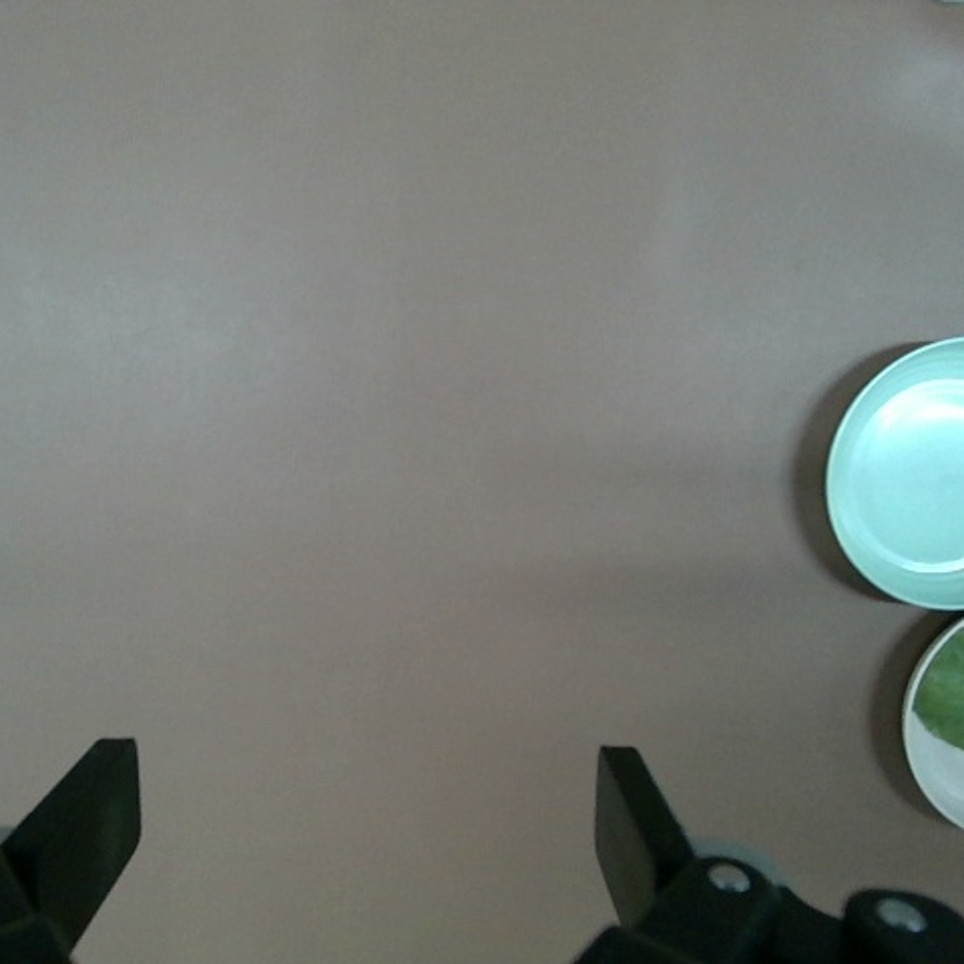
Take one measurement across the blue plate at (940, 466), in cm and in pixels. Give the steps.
Actual span ≈ 19.4 cm
Edges: (939, 342), (939, 607)
Span in pixels = 607 - 342 = 265 px
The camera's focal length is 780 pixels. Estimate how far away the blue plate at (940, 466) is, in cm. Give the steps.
Depth = focal length * actual span / span in pixels = 780 * 19.4 / 265 = 57.1 cm
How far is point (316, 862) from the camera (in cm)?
61.7
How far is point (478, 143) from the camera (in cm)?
55.0
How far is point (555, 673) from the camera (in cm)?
59.9
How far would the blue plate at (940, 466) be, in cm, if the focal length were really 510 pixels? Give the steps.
Depth = focal length * actual span / span in pixels = 510 * 19.4 / 265 = 37.3 cm
